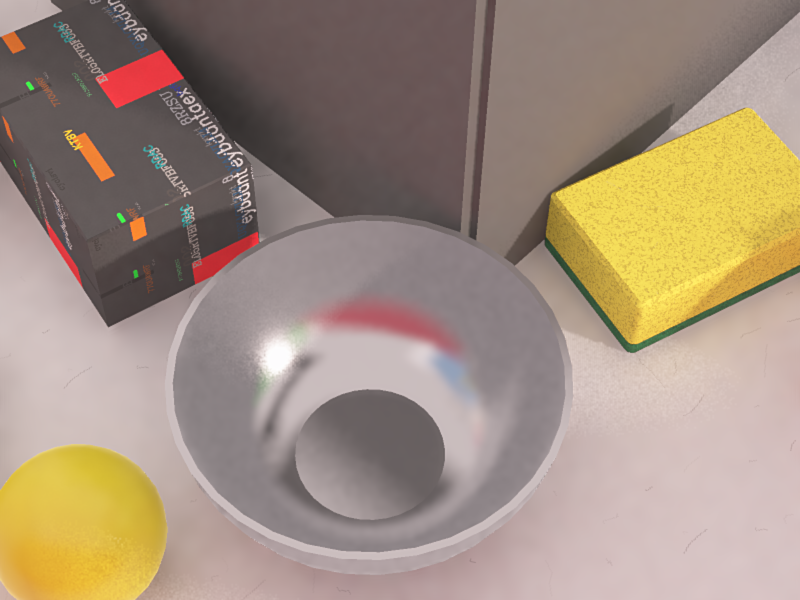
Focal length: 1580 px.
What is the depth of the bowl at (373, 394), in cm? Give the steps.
Actual size ~ 15.6 cm
Edge pixels: (199, 293), (535, 489)
Apparent size = sqrt((535 - 199)**2 + (489 - 293)**2) = 389 px
Distance from the camera = focal length * actual size / apparent size = 1580 * 15.6 / 389 = 63.4 cm
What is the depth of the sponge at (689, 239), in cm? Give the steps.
Actual size ~ 7.8 cm
Edge pixels: (647, 151), (723, 308)
Apparent size = sqrt((723 - 647)**2 + (308 - 151)**2) = 174 px
Distance from the camera = focal length * actual size / apparent size = 1580 * 7.8 / 174 = 70.8 cm
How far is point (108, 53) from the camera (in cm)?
70.5
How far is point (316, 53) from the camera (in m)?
0.651
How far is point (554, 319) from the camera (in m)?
0.622
